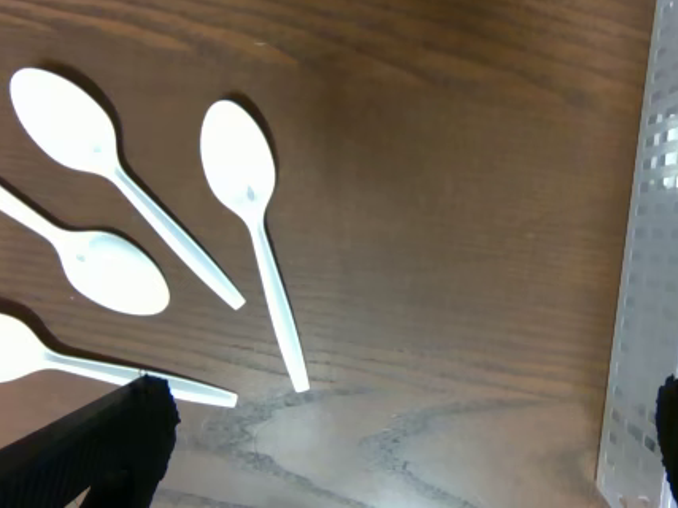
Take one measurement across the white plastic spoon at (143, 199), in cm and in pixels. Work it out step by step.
True span ≈ 17.3 cm
Endpoints: (16, 72), (244, 300)
Span in pixels = √((244 − 16)² + (300 − 72)²) = 322 px
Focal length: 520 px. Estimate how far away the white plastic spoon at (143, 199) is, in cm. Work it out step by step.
Distance = focal length × true span / span in pixels = 520 × 17.3 / 322 = 27.9 cm
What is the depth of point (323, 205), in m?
0.299
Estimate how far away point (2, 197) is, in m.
0.280
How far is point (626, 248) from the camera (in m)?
0.317
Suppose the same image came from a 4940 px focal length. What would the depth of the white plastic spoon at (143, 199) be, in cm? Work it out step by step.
Distance = focal length × true span / span in pixels = 4940 × 17.3 / 322 = 265.4 cm
